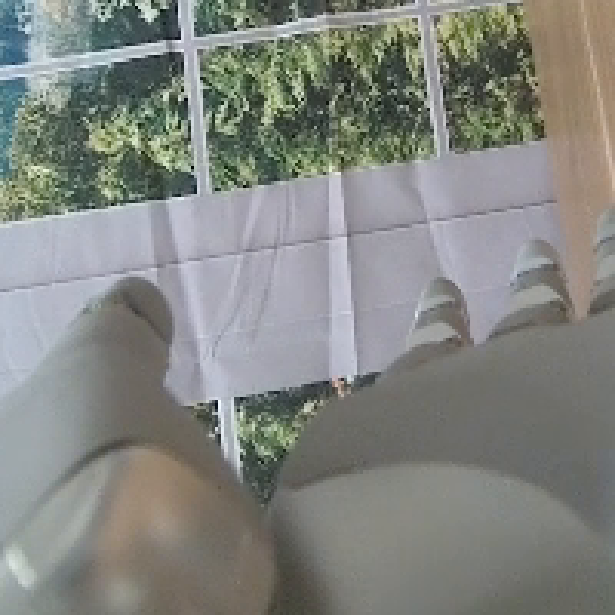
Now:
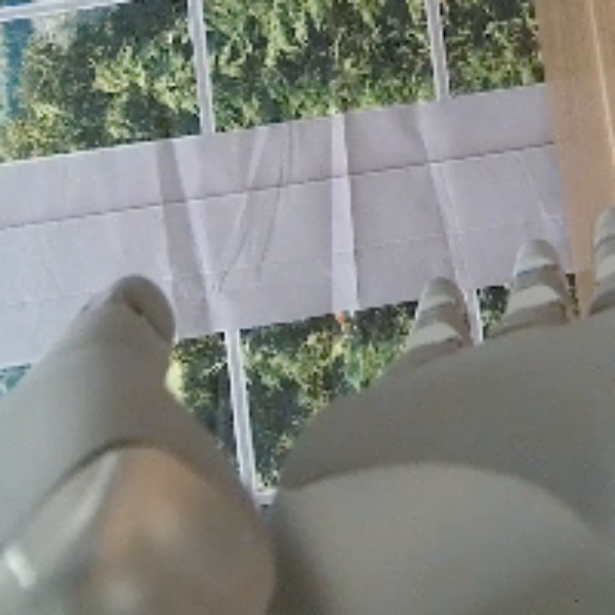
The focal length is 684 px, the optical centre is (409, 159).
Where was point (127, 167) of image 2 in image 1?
[120, 229]
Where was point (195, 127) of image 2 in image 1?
[190, 187]
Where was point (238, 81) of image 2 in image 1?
[235, 140]
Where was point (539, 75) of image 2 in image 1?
[540, 132]
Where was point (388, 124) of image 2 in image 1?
[387, 183]
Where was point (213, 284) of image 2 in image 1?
[207, 349]
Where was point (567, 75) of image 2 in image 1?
[569, 132]
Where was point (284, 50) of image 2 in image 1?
[281, 109]
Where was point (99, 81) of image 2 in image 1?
[93, 140]
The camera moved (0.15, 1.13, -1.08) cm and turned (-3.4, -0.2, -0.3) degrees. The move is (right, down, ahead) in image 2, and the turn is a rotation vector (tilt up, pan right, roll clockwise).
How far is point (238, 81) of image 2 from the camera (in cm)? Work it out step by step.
Same point in image 1: (235, 140)
Lens distortion: small, but non-square pixels can throw off triangulation
Depth ≈ 57.0 cm
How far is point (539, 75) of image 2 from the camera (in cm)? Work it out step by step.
Same point in image 1: (540, 132)
Lens distortion: small, but non-square pixels can throw off triangulation
Depth ≈ 57.6 cm
